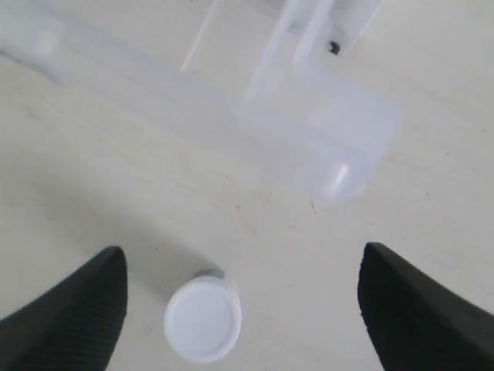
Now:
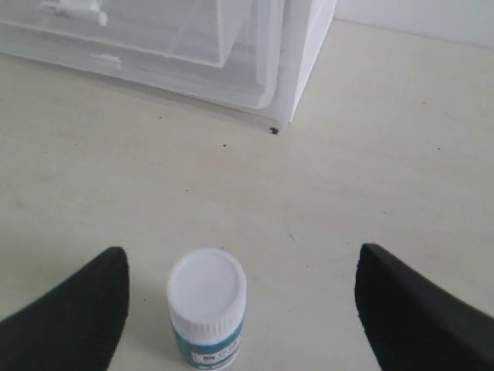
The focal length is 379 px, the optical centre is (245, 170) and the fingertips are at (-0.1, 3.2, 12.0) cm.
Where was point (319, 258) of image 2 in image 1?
[336, 237]
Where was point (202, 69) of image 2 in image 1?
out of view
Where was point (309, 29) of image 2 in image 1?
out of view
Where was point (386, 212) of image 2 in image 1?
[426, 195]
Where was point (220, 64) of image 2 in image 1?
out of view
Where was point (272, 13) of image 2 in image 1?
out of view
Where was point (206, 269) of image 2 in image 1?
[203, 306]
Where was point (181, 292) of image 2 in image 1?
[175, 327]
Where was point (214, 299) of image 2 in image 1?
[208, 339]
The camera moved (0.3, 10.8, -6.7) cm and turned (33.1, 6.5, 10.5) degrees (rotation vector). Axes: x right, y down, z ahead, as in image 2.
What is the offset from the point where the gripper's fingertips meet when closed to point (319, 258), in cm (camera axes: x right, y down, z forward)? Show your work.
Match in image 1: (336, 237)
Lens distortion: small
Corrected for the turn = (336, 237) rotated by (-33.1, -6.5, -10.5) degrees = (350, 494)
Disparity in y = 494 - 258 = 236 px
Pixels from centre = 494 - 170 = 324 px
Depth = (focal length × move down - pixels from centre × move ahead) / disparity = (379 × 10.8 - 324 × (-6.7)) / 236 = (4093.2 - (-2170.8)) / 236 = 6264 / 236 = 26.5 cm
Right of the camera = (x - centre x) × depth / focal length = (319 - 245) × 26.5 / 379 = 5.2 cm
Down from the camera = (y - centre y) × depth / focal length = (258 - 170) × 26.5 / 379 = 6.2 cm
Offset = (right, down, depth) - fingertips = (5.2, 6.2, 26.5) - (-0.1, 3.2, 12.0) = (5.3, 3.0, 14.5) cm
Between the fingers? no
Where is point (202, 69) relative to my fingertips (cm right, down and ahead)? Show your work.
Match in image 1: out of view, so can't triangulate
Depth by eye ≈ 35.0 cm
Right of the camera = (x - centre x) × depth / focal length = (202 - 245) × 35.0 / 379 = -4.0 cm
Down from the camera = (y - centre y) × depth / focal length = (69 - 170) × 35.0 / 379 = -9.3 cm
Offset = (right, down, depth) - fingertips = (-4.0, -9.3, 35.0) - (-0.1, 3.2, 12.0) = (-3.9, -12.5, 23.0) cm
Between the fingers? no
